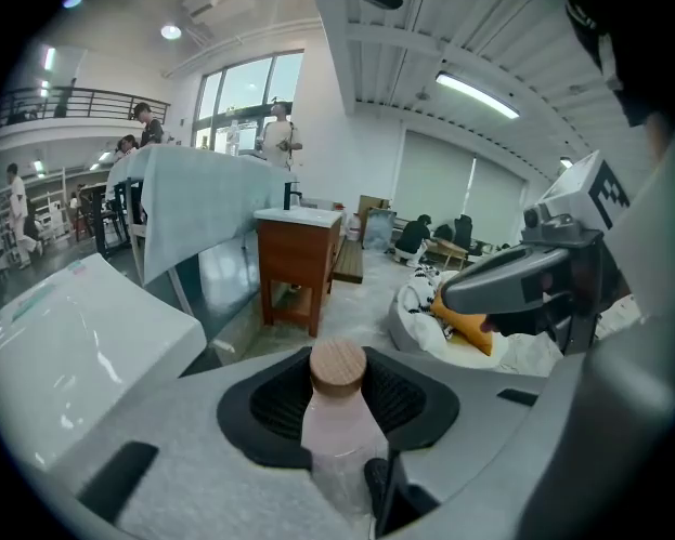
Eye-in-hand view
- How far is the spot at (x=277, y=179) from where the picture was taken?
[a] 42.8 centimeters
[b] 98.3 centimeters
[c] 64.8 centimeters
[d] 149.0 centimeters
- [b] 98.3 centimeters
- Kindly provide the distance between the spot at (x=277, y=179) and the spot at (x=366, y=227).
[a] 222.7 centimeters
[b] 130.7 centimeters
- [a] 222.7 centimeters
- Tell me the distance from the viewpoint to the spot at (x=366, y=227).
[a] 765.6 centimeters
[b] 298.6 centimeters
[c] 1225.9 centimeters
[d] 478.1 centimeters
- [b] 298.6 centimeters
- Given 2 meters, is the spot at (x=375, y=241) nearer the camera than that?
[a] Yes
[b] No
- [b] No
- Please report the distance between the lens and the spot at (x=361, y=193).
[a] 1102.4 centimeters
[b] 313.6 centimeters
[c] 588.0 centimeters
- [b] 313.6 centimeters
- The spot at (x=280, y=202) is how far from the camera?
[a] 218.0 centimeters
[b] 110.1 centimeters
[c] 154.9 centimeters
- [b] 110.1 centimeters
